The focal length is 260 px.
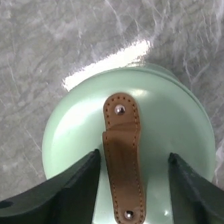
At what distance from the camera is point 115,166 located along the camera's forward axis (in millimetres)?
143

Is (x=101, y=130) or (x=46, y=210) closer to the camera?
(x=46, y=210)

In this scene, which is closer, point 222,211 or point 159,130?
point 222,211

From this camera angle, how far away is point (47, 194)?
8.8 centimetres

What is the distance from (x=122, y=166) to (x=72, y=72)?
19.7cm

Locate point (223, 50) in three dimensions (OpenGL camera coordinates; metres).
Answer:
(0.123, 0.068, -0.282)

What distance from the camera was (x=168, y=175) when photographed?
14.9 cm

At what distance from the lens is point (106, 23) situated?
0.298 metres

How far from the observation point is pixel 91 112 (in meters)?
0.150

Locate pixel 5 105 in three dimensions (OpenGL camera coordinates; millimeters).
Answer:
(-130, 8, -340)

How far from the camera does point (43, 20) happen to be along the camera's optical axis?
0.310 metres

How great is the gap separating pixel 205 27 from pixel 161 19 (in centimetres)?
4.8

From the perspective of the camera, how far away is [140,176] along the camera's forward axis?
146 mm

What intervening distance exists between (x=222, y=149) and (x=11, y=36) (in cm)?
28.0

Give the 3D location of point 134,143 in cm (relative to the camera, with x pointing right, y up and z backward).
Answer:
(1.2, -1.7, -13.9)

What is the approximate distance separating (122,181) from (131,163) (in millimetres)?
13

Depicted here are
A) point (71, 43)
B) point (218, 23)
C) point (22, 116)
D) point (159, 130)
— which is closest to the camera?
point (159, 130)

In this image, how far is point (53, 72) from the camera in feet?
1.051

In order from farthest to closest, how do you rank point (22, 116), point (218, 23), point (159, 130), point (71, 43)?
point (22, 116)
point (71, 43)
point (218, 23)
point (159, 130)

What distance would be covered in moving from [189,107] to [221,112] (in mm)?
172

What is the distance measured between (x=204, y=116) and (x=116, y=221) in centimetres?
8.2

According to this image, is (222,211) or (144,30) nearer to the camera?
(222,211)

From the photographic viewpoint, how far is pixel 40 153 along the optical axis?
35.1 centimetres
